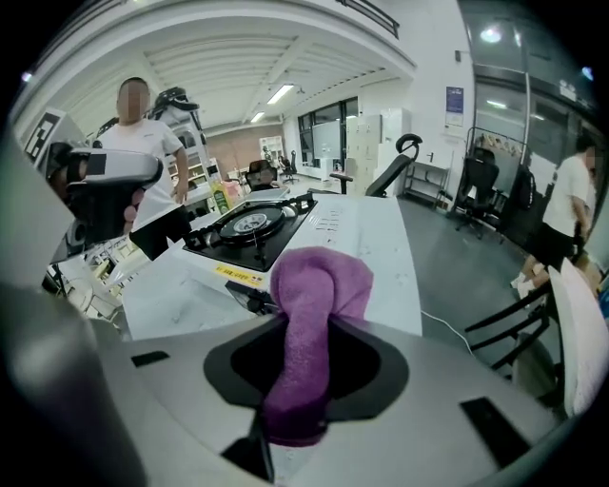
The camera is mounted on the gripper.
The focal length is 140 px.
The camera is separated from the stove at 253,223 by 28 cm.
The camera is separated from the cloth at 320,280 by 10 cm.
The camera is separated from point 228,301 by 22 cm.
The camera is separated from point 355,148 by 276 cm.
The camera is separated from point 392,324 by 16 cm.
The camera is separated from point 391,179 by 76 cm.
